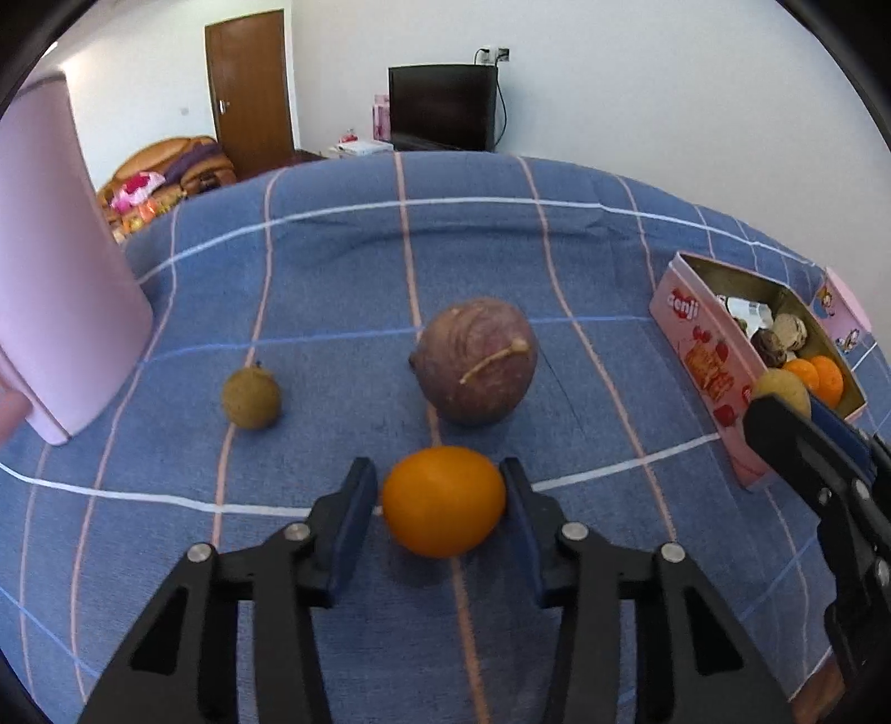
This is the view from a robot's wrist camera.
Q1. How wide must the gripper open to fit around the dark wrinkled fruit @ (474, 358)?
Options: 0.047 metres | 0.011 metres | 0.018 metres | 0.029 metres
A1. 0.047 metres

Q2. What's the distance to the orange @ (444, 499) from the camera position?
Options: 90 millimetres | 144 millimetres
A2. 90 millimetres

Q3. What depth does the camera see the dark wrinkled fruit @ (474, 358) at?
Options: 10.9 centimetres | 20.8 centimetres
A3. 10.9 centimetres

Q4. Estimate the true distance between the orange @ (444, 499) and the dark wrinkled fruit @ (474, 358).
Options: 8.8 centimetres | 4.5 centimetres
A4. 4.5 centimetres

